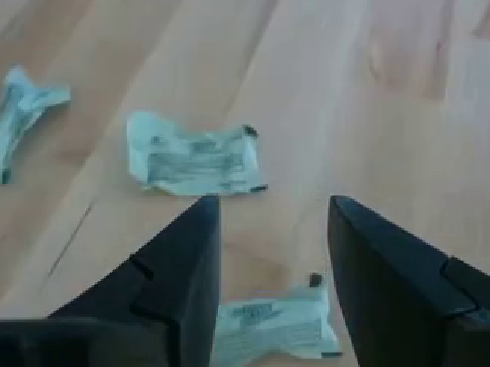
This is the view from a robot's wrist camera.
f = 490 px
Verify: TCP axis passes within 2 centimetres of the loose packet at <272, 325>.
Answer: no
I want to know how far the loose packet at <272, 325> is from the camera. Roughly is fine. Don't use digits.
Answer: fifteen centimetres
